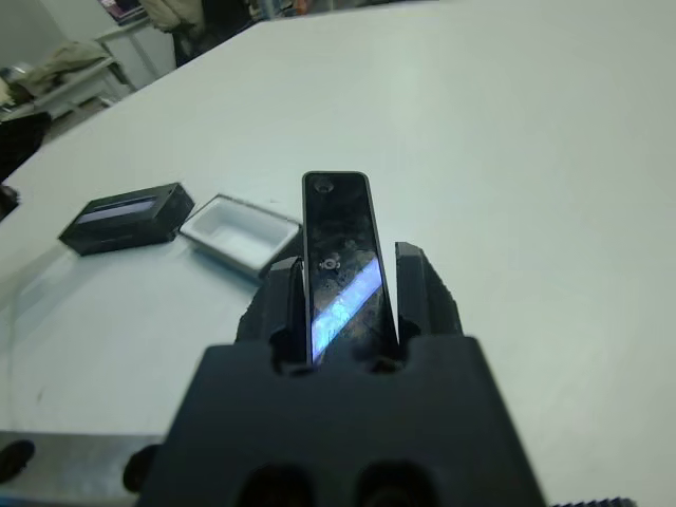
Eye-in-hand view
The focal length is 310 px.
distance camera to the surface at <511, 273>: 17.2 cm
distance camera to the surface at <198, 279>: 23.6 cm
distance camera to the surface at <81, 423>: 18.1 cm
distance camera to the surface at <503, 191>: 21.0 cm
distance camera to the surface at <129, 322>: 22.5 cm
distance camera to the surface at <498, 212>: 20.1 cm
